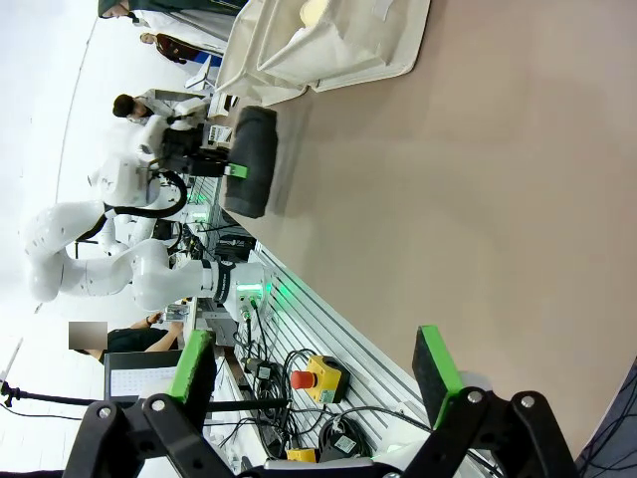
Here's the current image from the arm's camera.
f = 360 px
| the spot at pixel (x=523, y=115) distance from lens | 26 centimetres |
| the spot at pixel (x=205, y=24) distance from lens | 178 centimetres |
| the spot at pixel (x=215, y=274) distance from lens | 104 centimetres |
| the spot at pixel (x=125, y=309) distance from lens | 498 centimetres |
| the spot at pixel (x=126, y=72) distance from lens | 489 centimetres |
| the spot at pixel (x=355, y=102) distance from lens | 50 centimetres |
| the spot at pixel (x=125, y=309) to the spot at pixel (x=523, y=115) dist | 579 centimetres |
